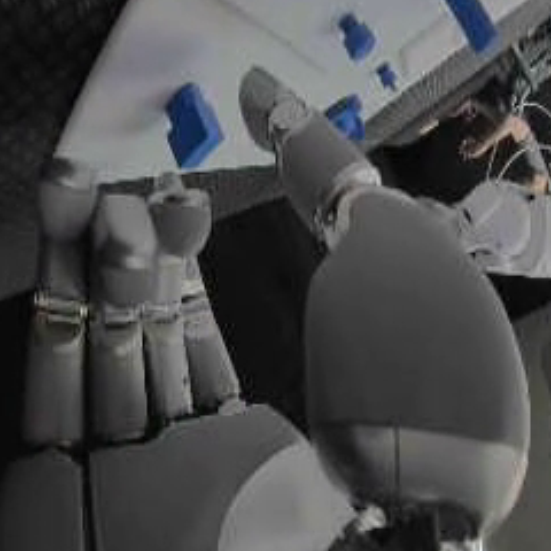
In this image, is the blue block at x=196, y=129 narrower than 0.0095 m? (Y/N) N
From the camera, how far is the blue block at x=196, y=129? 0.120 m
